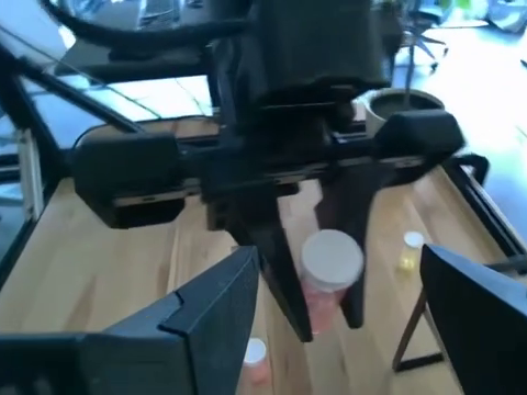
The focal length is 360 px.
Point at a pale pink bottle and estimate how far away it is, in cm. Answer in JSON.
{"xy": [256, 360], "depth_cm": 35.9}
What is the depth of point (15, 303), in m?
0.47
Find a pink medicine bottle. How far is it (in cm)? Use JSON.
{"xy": [332, 254], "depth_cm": 16.5}
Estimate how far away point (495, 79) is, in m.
2.89
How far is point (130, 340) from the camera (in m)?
0.04
